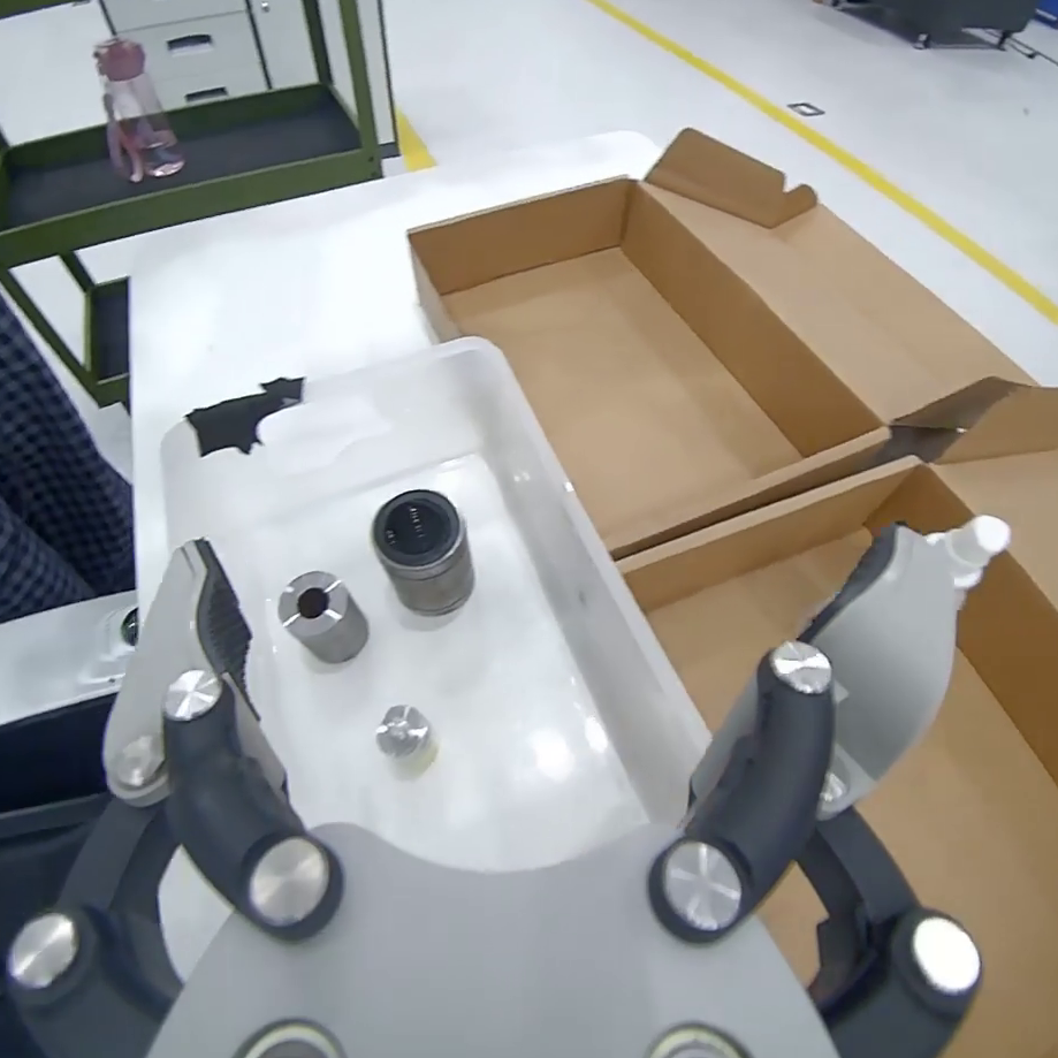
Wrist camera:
Query: What's the depth of the grey slotted cylinder in this frame? Measure in centimetres.
Result: 29.5 cm
Query: Does the grey slotted cylinder measure less than 5 cm from side to side?
Result: Yes
Query: checking depth order, the small white bottle or the small nut nearer the camera?
Result: The small white bottle
Query: Please give distance of the grey slotted cylinder at (324,615) from the small nut at (409,737). Measure in centimetres.
Result: 7.9 cm
Query: how long the grey slotted cylinder is? Measure in centimetres.
Result: 5.8 cm
